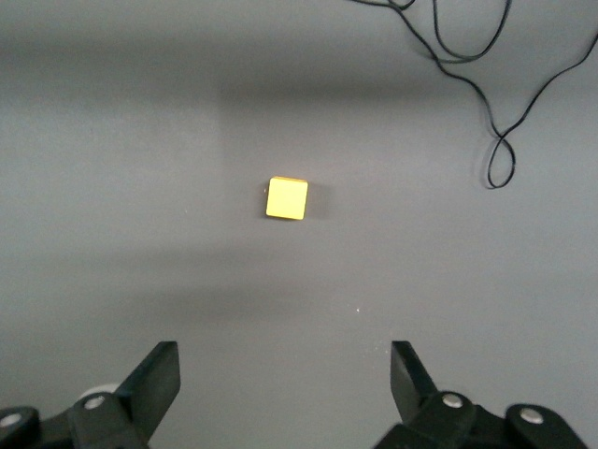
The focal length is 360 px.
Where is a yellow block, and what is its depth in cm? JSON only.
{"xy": [287, 192], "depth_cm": 48.6}
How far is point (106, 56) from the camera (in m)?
0.497
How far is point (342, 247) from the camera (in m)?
0.546
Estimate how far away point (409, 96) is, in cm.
50.8
